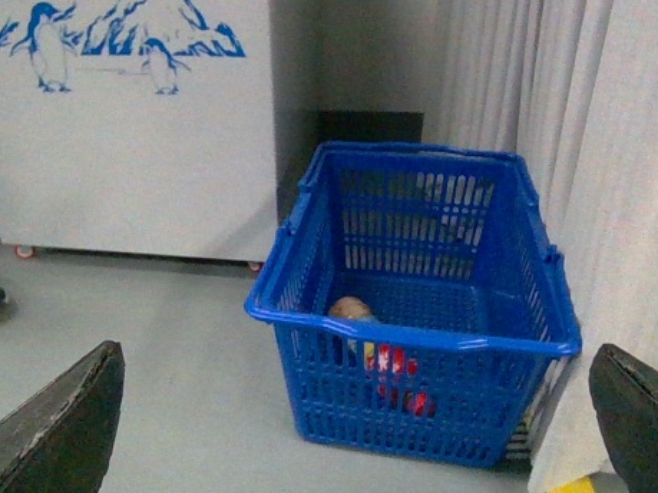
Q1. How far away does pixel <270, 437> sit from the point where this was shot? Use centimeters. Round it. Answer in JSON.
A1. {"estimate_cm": 75}

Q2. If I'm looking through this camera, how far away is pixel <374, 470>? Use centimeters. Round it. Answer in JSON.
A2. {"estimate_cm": 72}

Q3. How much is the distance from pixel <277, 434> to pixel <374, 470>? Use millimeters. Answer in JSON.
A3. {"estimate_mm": 134}

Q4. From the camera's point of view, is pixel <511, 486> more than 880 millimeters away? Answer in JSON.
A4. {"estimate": false}

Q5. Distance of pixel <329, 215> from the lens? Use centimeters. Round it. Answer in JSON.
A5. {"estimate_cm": 90}

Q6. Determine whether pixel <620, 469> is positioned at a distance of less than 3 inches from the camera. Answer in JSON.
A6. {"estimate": false}

